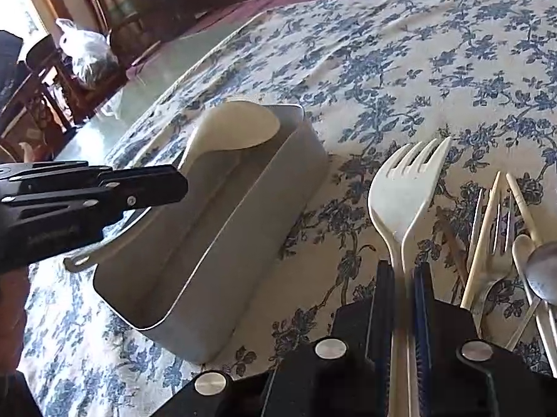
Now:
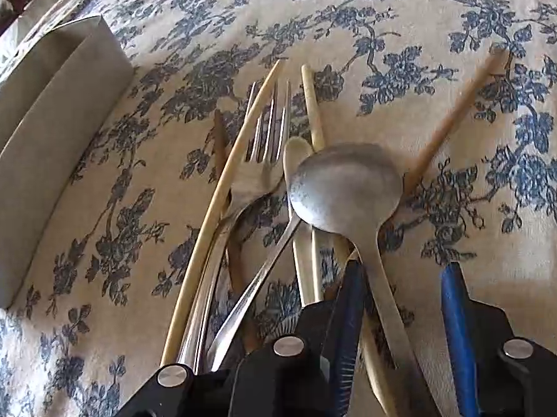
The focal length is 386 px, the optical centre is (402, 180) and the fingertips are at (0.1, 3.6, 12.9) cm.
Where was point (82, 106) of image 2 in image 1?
[292, 190]
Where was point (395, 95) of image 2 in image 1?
out of view
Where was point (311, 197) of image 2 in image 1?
[545, 282]
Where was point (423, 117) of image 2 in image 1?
out of view
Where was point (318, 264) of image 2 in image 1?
[555, 330]
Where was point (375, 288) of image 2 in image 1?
out of view
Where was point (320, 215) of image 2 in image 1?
out of view
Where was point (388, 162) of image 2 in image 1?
out of view
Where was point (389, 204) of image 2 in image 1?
out of view
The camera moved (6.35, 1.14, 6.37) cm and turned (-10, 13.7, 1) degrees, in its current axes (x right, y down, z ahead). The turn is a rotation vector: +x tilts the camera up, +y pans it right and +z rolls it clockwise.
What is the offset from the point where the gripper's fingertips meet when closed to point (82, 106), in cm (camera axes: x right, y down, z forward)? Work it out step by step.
Same point in image 1: (292, 190)
Lens distortion: too large to triangulate
Depth by eye ≈ 18.3 cm
Right of the camera ≈ -20.8 cm
Down from the camera ≈ -4.8 cm
Offset = (right, down, depth) − fingertips = (-20.8, -4.8, 18.3) − (0.1, 3.6, 12.9) = (-20.9, -8.4, 5.4) cm
Between the fingers? no
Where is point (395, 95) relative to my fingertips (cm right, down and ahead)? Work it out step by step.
Same point in image 1: out of view, so can't triangulate
Depth by eye ≈ 18.7 cm
Right of the camera = (x − centre x) × depth / focal length = (395 − 402) × 18.7 / 386 = -0.3 cm
Down from the camera = (y − centre y) × depth / focal length = (95 − 180) × 18.7 / 386 = -4.1 cm
Offset = (right, down, depth) − fingertips = (-0.3, -4.1, 18.7) − (0.1, 3.6, 12.9) = (-0.4, -7.7, 5.8) cm
Between the fingers? no
